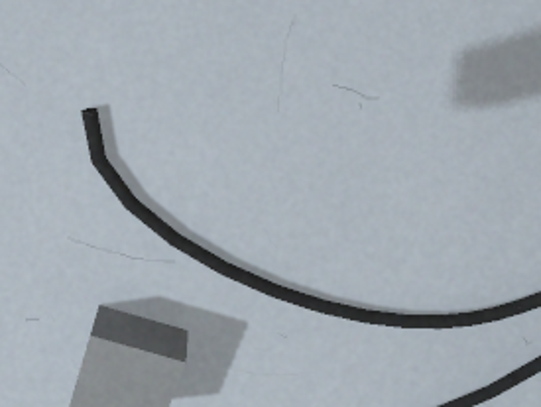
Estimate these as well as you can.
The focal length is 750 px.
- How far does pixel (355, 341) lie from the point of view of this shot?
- roughly 0.254 metres
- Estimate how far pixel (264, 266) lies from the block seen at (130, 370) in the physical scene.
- roughly 0.055 metres
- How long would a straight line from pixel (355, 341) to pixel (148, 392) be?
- roughly 0.072 metres
